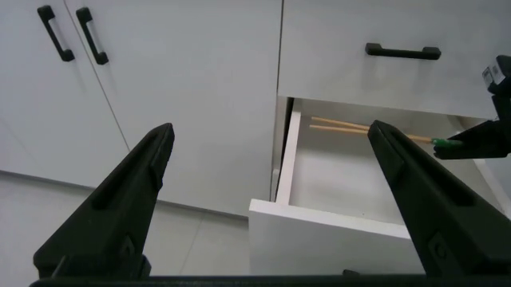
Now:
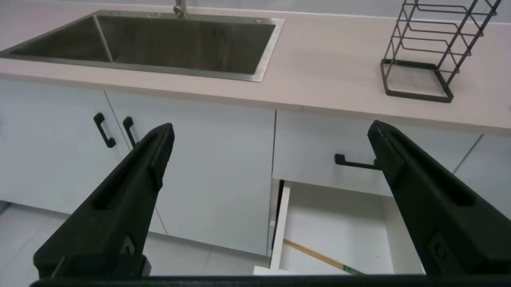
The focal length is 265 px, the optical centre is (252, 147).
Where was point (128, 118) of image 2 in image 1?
[84, 9]
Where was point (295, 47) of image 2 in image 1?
out of view
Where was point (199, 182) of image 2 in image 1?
[183, 113]
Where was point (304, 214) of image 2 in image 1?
[316, 157]
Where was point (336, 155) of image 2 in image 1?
[368, 45]
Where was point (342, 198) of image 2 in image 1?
[364, 143]
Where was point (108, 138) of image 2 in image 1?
[63, 48]
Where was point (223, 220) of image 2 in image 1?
[216, 171]
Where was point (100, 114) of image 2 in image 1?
[46, 7]
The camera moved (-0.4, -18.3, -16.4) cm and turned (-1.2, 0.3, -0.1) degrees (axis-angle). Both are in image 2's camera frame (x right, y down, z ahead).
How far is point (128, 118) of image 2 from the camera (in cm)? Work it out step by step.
Match in image 1: (84, 9)
Lens distortion: small
Without the rotation = (84, 9) rotated by (1.2, -0.3, 0.1) degrees = (80, 1)
Shift in y = 1 - 118 = -117 px
Pixels from centre = 1 - 147 = -146 px
Depth = (focal length · move down - pixels from centre · move ahead) / shift = (265 · (-18.3) - (-146) · (-16.4)) / (-117) = (-4849.5 - 2394.4) / (-117) = -7243.9 / (-117) = 61.9 cm
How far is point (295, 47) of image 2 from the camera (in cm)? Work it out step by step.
Match in image 1: out of view, so can't triangulate
Depth by eye ≈ 70.3 cm
